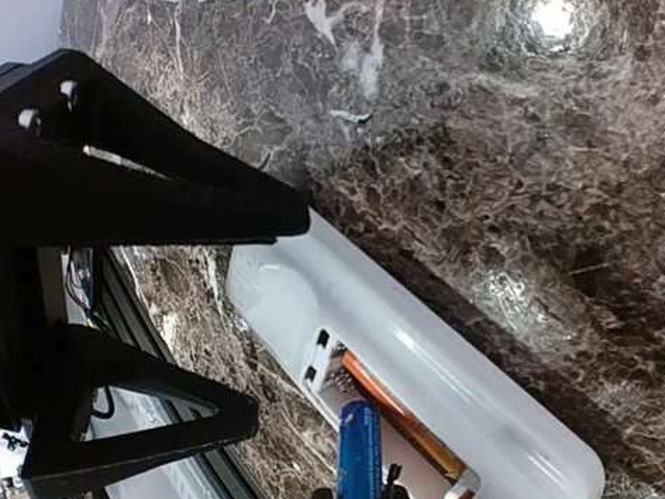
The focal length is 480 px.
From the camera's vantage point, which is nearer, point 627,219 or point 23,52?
point 627,219

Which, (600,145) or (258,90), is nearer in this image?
(600,145)

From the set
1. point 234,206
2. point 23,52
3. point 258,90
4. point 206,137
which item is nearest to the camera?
point 234,206

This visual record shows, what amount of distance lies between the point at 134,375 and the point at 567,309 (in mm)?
138

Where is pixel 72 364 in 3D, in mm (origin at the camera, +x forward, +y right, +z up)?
(149, -91, -39)

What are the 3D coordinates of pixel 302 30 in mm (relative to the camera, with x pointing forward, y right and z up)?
(144, -10, 70)

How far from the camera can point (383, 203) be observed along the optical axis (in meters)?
0.13

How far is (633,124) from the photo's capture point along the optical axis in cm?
7.8

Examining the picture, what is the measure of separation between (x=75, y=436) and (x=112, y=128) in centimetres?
9.3

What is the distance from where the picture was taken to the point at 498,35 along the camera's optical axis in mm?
96

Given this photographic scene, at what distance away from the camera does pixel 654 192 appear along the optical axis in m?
0.08

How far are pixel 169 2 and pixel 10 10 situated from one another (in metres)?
0.38

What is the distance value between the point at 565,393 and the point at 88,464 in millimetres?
131

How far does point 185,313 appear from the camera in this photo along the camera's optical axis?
24.4 cm

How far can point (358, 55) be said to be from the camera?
12.8 cm

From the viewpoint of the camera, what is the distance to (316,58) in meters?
0.14

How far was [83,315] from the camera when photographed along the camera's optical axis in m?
0.42

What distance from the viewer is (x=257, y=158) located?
0.17 m

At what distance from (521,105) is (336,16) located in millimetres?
66

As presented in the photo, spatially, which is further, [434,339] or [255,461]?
[255,461]

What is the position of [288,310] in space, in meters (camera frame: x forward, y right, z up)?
(0.135, -0.013, -0.017)

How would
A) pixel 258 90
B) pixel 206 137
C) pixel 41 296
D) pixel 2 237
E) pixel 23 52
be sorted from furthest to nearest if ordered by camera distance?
pixel 23 52 → pixel 206 137 → pixel 258 90 → pixel 41 296 → pixel 2 237

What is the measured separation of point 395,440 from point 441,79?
90 mm
